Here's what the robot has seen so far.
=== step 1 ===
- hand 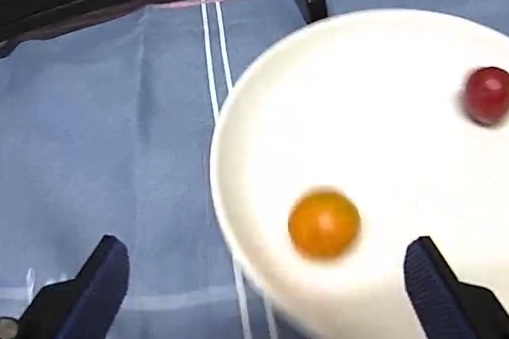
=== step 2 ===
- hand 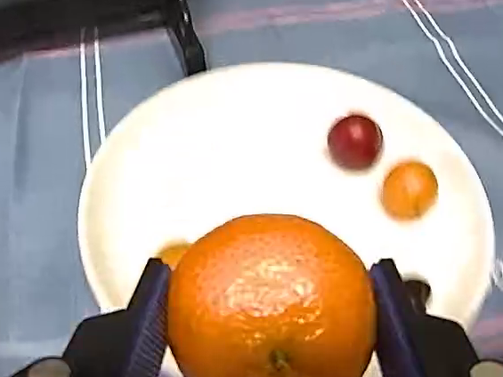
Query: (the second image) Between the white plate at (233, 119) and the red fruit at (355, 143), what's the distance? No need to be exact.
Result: 9 cm
